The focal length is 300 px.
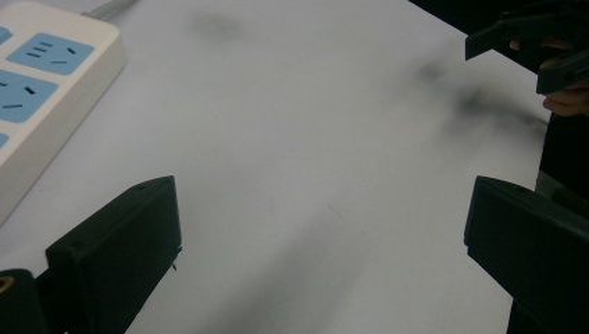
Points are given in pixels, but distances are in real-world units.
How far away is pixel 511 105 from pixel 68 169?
479 millimetres

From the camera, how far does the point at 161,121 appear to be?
0.711ft

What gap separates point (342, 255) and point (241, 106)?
142 millimetres

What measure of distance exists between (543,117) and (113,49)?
496mm

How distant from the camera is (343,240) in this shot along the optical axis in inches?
7.86

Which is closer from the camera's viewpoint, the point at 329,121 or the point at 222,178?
the point at 222,178

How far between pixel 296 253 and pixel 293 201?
0.124ft

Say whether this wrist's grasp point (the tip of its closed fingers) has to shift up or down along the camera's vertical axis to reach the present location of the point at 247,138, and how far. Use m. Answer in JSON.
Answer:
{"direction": "up", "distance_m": 0.029}

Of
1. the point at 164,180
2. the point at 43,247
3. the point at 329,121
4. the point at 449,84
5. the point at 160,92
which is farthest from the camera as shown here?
the point at 449,84

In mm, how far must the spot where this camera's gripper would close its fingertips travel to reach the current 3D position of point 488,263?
57

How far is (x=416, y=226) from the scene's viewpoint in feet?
0.736

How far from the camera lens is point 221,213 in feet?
0.613

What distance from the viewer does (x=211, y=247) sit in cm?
17.2

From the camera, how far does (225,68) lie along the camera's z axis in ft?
0.895

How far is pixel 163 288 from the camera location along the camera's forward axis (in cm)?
15.3

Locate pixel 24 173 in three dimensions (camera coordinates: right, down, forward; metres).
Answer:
(-0.137, 0.003, 0.152)

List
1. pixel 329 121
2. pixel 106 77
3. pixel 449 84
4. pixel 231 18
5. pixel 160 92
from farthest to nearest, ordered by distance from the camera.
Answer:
pixel 449 84, pixel 231 18, pixel 329 121, pixel 160 92, pixel 106 77

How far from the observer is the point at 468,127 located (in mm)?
331

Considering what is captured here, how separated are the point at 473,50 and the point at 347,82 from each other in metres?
0.139

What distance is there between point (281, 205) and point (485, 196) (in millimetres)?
137

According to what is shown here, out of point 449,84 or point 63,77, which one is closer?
point 63,77

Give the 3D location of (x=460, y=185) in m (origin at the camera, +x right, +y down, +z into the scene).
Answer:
(0.147, 0.016, 0.267)

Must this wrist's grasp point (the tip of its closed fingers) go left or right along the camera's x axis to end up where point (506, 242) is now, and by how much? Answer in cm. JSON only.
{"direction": "right", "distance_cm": 4.5}

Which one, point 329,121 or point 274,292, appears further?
point 329,121

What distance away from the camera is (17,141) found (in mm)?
145

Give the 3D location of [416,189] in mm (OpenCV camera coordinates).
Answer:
(100, 19, 247)

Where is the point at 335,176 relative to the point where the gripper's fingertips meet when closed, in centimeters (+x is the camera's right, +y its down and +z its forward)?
(2.2, -0.1, 11.8)
